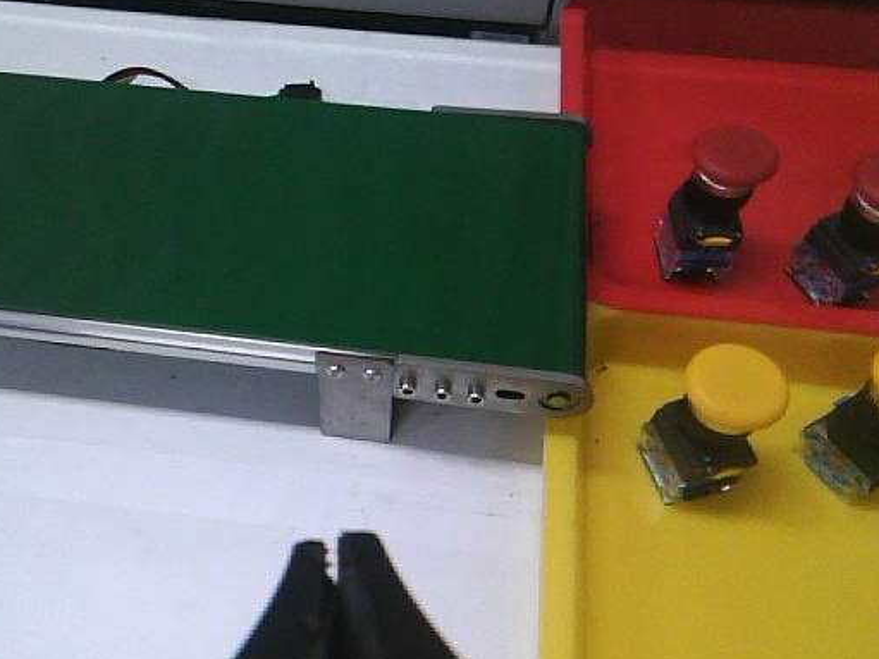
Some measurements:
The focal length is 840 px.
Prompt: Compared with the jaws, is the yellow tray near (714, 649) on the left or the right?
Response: right

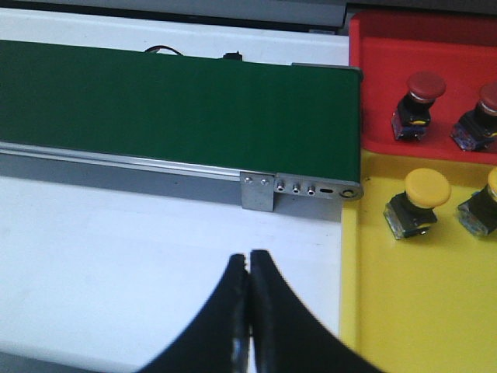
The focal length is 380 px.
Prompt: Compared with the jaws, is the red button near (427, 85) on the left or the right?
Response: right

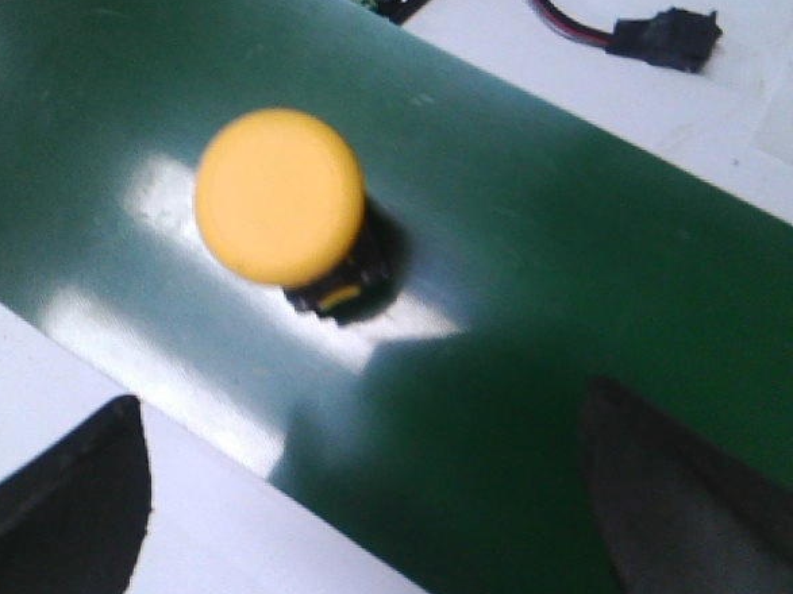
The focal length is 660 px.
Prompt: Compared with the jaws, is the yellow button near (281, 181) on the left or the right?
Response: left

